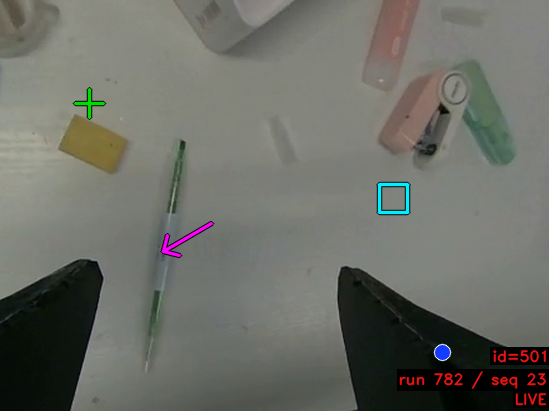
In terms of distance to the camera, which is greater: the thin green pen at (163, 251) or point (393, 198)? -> Looks like point (393, 198).
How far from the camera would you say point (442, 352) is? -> It's 8.3 cm away.
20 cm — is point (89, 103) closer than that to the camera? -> No
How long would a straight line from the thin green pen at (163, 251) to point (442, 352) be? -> approx 23.7 cm
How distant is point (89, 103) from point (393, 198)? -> I'd say 21.6 cm.
